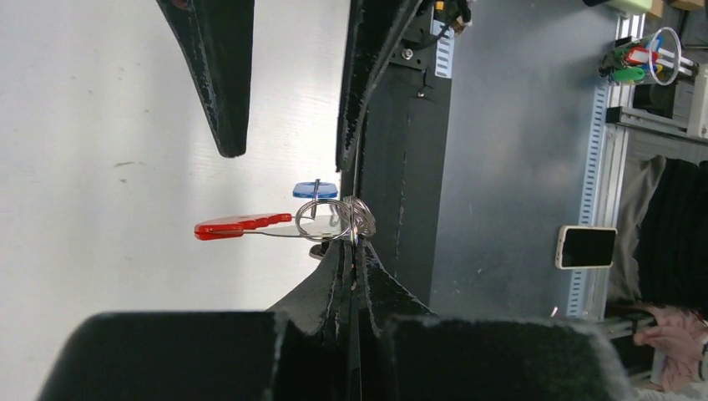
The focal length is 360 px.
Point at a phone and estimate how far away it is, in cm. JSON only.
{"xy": [586, 242], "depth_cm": 67.7}
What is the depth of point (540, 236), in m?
0.631
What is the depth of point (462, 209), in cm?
54.7
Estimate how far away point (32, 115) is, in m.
0.318
